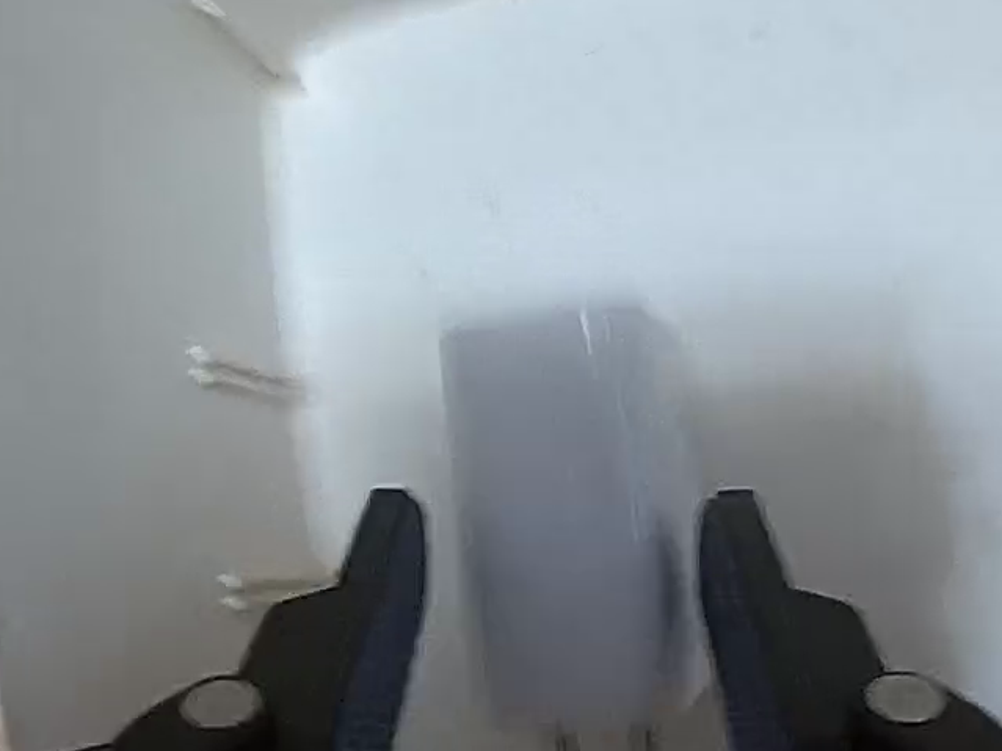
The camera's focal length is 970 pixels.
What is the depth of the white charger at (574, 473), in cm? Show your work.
Physical size ~ 5.8 cm
Endpoints: (550, 305), (611, 732)
Size in pixels = sqrt((611 - 550)**2 + (732 - 305)**2) = 431 px
Distance = focal length * physical size / size in pixels = 970 * 5.8 / 431 = 13.1 cm
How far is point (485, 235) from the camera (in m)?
0.18
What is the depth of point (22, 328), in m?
0.11
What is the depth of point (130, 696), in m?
0.11
